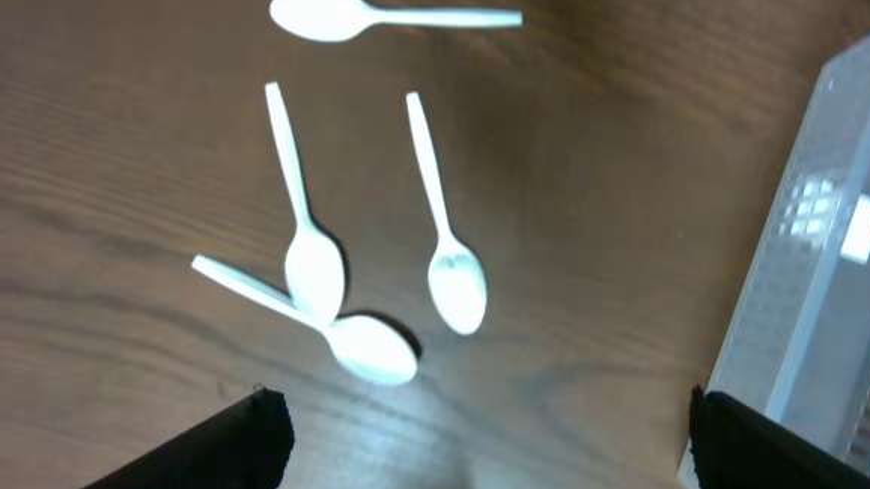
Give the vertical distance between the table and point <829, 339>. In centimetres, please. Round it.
about 0 cm
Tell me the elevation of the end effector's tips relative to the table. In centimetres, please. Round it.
about 25 cm
